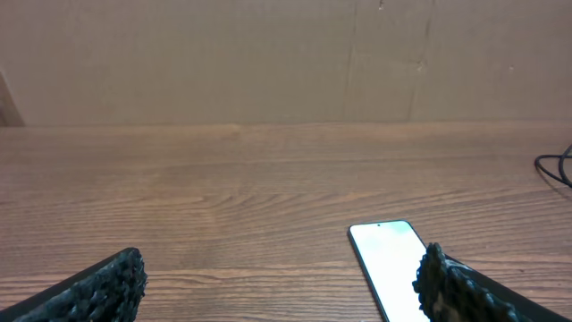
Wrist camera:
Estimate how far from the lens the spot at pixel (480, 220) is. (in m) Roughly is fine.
The depth is 0.36 meters.
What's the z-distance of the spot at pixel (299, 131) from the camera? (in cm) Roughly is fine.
Around 58 centimeters.
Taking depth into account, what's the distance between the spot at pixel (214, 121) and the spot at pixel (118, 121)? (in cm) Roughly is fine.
Around 20 centimeters, point to point.
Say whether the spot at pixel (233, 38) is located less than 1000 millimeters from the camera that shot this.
Yes.
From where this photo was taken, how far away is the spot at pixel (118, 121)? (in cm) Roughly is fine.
The camera is 60 centimeters from the spot at pixel (118, 121).
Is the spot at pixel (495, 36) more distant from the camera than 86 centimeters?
No.
